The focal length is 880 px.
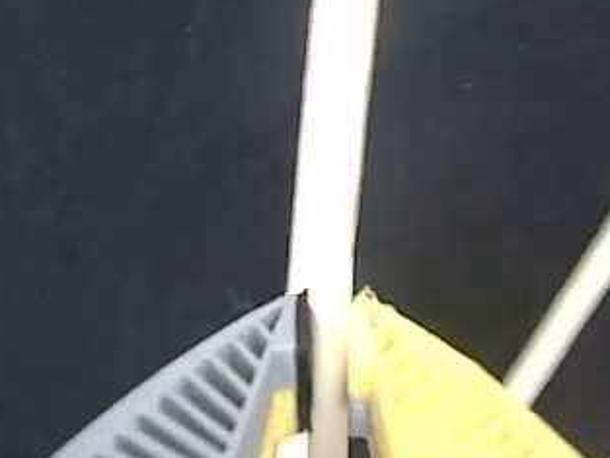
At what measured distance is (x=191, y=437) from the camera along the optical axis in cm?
10.2

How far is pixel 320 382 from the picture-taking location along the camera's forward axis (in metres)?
0.13

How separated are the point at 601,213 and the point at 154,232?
9.5 centimetres

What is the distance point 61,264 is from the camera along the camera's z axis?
17.4 centimetres

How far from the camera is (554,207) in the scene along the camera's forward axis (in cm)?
18.7

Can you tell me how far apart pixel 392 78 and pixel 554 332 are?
66 millimetres

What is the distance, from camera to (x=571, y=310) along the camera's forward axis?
192 millimetres

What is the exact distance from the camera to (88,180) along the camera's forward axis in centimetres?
17.1

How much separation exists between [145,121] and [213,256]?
0.03 meters

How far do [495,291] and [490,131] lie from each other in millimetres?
34

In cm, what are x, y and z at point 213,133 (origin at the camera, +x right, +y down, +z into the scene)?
(-1.8, -1.9, 17.3)

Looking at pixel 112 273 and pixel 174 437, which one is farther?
pixel 112 273

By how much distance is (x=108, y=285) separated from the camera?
6.92 inches

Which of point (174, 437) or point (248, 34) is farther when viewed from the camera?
point (248, 34)

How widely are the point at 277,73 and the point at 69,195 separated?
0.152ft

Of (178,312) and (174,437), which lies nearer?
(174,437)

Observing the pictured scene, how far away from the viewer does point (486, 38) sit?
178 millimetres

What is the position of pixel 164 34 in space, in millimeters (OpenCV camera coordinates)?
(-27, -37, 168)

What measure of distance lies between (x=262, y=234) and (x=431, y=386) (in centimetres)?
7.1

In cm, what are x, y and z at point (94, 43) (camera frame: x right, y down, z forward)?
(-3.9, -3.5, 16.7)

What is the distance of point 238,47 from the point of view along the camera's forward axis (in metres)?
0.17
